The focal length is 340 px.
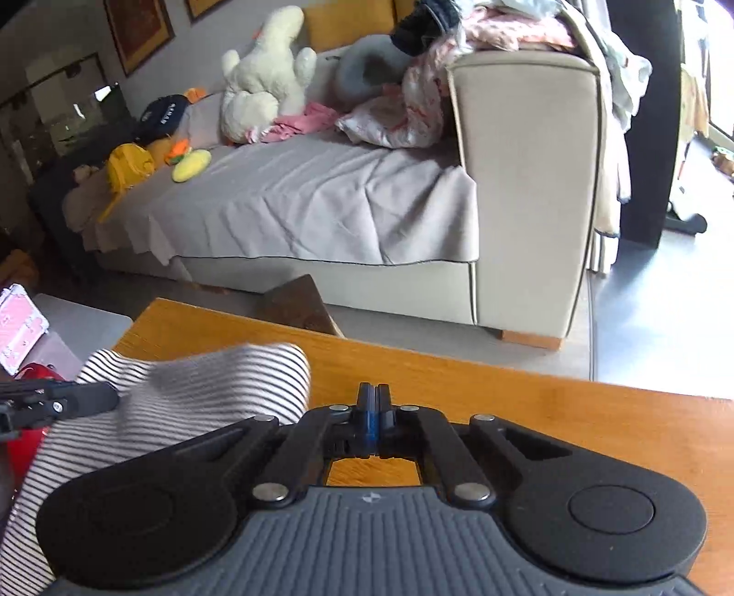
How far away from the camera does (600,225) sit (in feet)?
2.096

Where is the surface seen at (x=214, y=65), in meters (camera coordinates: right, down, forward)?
(-0.838, -1.317, 1.331)

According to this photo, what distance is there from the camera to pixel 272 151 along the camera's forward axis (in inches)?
36.05

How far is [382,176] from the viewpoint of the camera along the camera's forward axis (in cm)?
61.4

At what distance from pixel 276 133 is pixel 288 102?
0.149 metres

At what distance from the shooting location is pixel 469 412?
157 mm

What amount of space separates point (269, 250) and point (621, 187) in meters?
0.932

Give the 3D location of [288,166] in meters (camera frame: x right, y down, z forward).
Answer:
(-0.205, -0.361, 0.780)

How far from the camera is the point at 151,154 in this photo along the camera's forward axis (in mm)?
1421

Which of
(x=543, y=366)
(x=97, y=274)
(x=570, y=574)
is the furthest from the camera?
(x=97, y=274)

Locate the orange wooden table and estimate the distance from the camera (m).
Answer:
[528,399], 0.153 m

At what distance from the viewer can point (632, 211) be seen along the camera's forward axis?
2.746ft

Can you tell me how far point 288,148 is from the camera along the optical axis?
0.890m

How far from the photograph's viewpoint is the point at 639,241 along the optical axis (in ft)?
2.957

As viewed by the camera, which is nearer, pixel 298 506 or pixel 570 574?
pixel 570 574

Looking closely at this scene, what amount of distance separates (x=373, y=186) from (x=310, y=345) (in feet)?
1.583

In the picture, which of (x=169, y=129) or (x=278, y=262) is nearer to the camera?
(x=278, y=262)

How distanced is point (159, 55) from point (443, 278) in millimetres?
2217
